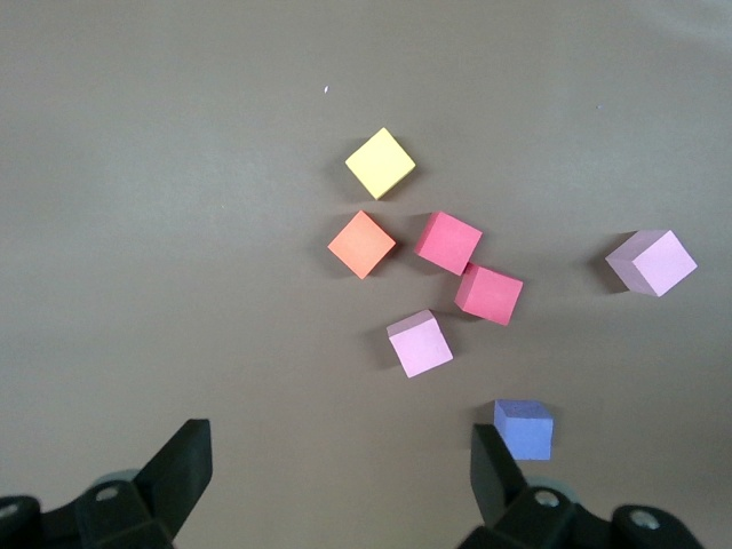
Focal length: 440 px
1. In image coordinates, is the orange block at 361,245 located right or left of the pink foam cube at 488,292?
Left.
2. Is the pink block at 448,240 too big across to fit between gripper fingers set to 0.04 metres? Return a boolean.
True
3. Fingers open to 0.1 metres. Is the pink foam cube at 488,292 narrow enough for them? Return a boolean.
True
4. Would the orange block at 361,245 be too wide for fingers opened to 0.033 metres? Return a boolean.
True
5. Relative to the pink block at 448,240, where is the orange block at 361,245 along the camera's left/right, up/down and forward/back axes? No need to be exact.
Left: 0.11 metres, down: 0.01 metres and forward: 0.00 metres.
